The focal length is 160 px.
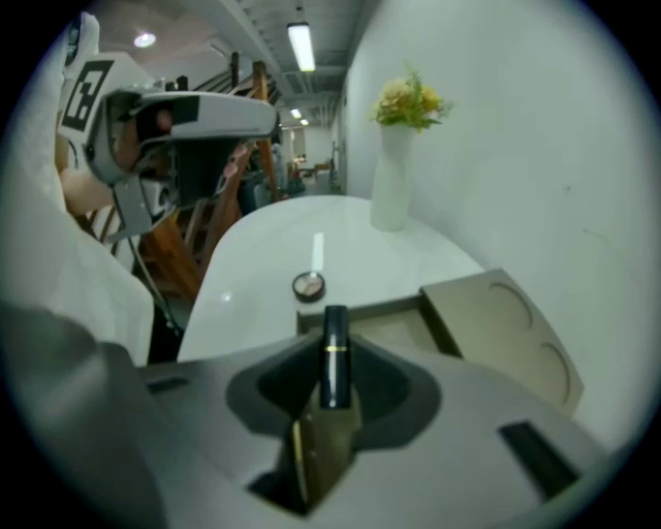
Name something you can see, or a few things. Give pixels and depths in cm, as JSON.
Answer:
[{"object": "open beige box", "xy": [407, 329], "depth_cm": 17.4}, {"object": "dark lipstick tube", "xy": [334, 329], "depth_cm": 11.3}, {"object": "small round compact", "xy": [308, 285], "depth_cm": 21.9}]

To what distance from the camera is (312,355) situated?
0.319ft

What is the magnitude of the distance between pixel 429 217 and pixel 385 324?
1.550 feet

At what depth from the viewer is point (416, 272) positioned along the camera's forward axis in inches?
10.19

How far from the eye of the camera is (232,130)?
2.99 inches

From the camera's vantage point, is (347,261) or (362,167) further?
(362,167)

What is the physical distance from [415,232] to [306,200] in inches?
15.83

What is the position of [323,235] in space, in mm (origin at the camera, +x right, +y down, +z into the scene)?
(-26, -60, 361)

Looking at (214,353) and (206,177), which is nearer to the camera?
(206,177)

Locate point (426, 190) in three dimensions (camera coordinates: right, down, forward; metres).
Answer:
(0.331, -0.255, 0.490)

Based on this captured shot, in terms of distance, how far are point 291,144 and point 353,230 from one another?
206.66 inches

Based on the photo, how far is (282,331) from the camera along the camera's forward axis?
0.18m

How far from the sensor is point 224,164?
10.5cm

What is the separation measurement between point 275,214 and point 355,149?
175.4 centimetres

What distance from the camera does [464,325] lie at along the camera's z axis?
5.07 inches

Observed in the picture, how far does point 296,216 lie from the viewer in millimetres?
452

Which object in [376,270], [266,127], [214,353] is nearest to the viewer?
[266,127]

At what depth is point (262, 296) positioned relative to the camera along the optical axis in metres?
0.22
